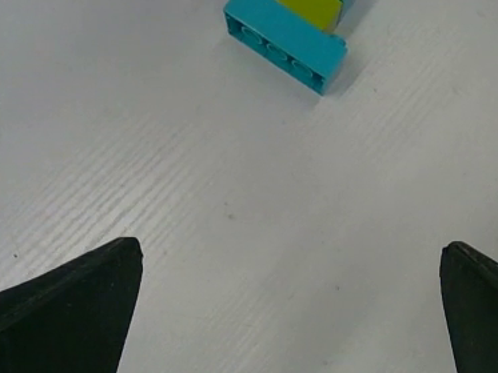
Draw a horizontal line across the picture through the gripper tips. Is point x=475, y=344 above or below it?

below

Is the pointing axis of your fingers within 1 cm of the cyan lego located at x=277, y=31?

no

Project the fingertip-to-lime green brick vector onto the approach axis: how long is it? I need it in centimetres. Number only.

15.9

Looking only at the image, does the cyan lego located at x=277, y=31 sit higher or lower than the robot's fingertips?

higher

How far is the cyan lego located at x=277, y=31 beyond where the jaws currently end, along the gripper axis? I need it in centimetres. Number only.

14.5

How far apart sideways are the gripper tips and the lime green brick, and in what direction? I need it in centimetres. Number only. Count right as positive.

0.8

